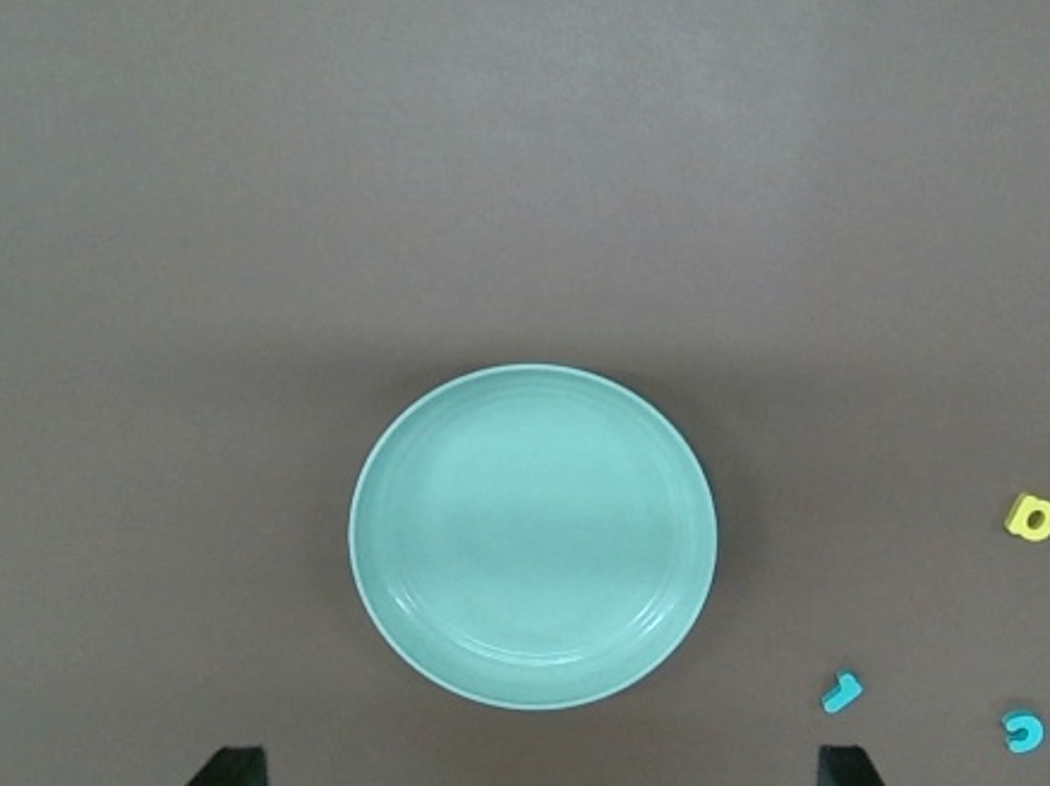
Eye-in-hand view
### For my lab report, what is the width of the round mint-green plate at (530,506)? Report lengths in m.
I'd put it at 0.196 m.

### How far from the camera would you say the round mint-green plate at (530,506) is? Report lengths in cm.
It's roughly 51.9 cm from the lens.

